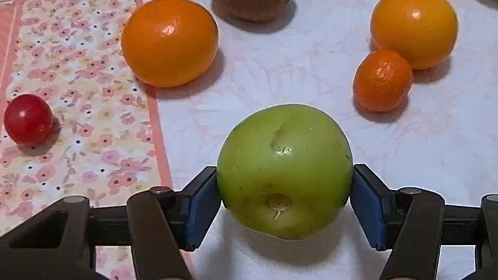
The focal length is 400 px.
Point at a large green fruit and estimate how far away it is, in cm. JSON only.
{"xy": [284, 170], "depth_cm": 12.5}
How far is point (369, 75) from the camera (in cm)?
21.4
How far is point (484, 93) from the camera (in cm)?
24.6
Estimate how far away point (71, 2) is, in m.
0.287
